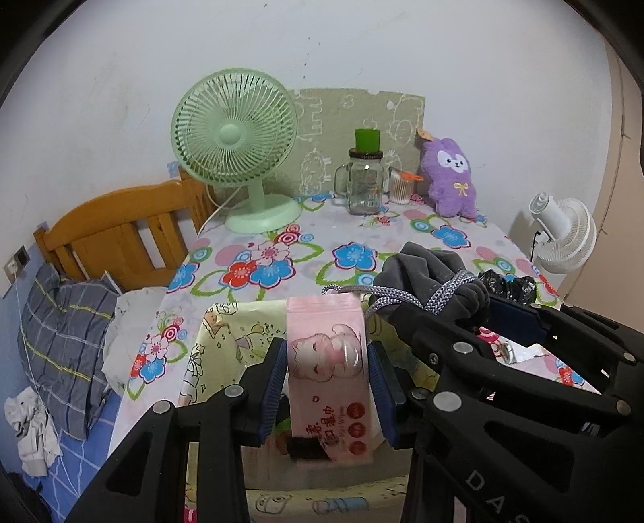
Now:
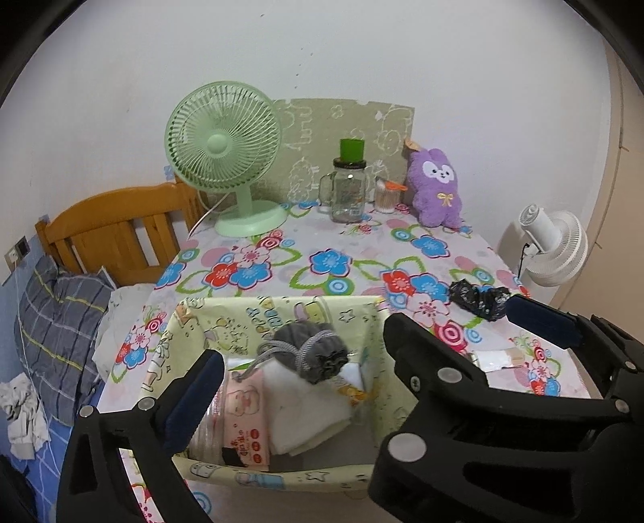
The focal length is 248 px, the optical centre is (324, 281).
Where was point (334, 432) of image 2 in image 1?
hidden
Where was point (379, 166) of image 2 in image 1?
[392, 156]
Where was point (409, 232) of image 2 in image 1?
[428, 222]
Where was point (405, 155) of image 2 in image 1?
[417, 145]
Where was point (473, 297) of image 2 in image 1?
[501, 287]
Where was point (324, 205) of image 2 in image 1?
[339, 197]
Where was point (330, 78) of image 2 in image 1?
[339, 68]
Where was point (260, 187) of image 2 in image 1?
[270, 180]
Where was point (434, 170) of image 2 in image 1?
[448, 159]
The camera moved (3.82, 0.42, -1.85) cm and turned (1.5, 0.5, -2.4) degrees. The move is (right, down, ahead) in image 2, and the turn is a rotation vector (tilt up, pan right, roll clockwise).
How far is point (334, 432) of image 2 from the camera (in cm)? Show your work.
In image 1: hidden, so can't triangulate
Depth by eye ≈ 16.9 cm
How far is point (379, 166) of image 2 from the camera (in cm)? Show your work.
In image 1: (392, 156)
Lens distortion: too large to triangulate
Depth by eye ≈ 60.6 cm
